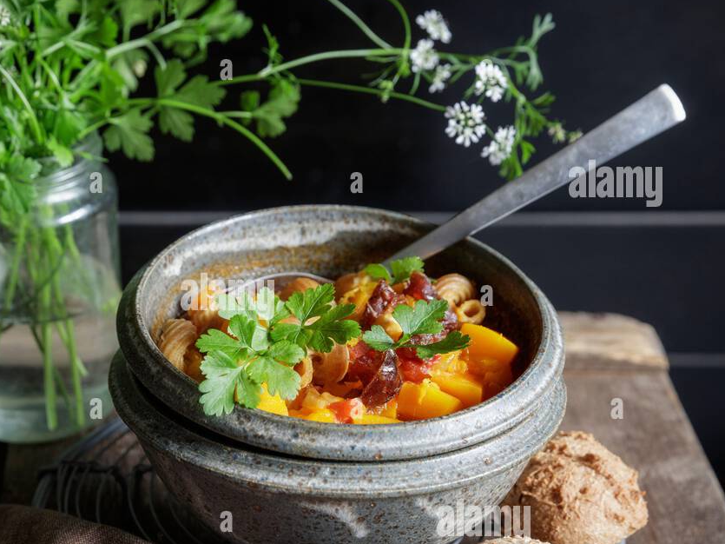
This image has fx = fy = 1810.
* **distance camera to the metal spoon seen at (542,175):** 640 mm.
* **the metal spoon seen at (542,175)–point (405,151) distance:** 218 mm.
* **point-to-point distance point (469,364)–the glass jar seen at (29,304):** 185 mm.
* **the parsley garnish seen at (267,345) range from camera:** 601 mm.
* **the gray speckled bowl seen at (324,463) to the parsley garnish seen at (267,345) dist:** 45 mm.
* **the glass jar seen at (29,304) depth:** 721 mm.
